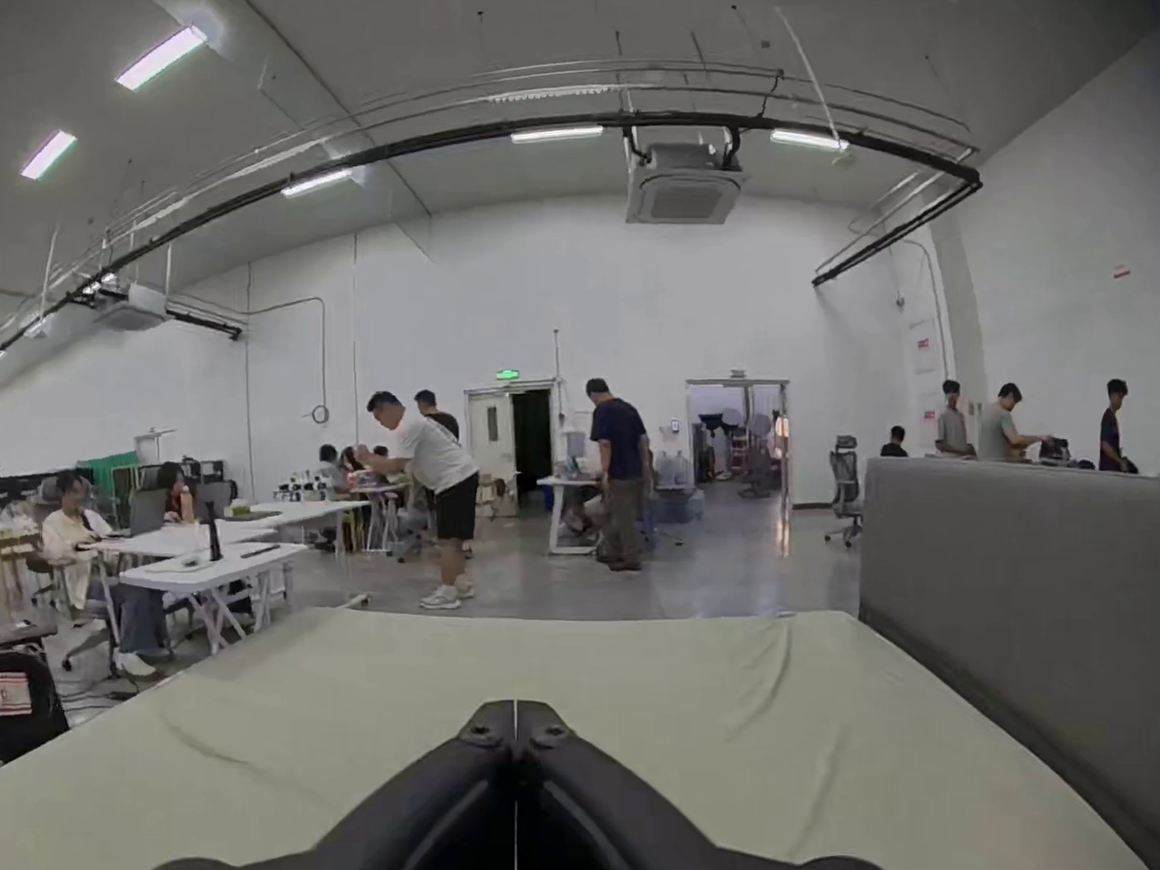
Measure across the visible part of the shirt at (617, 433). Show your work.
Real span ≈ 69.5 cm
Edge pixels: (615, 479), (620, 399)
Span in the image = sqrt((620 - 615)^2 + (479 - 399)^2) = 80 px
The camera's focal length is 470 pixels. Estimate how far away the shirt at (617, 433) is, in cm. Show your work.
Distance from the camera = focal length * real span / span in the image = 470 * 69.5 / 80 = 408.3 cm
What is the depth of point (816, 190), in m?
5.464
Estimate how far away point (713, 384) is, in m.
6.818
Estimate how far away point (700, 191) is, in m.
3.340
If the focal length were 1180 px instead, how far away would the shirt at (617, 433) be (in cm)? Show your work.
Distance from the camera = focal length * real span / span in the image = 1180 * 69.5 / 80 = 1025.1 cm
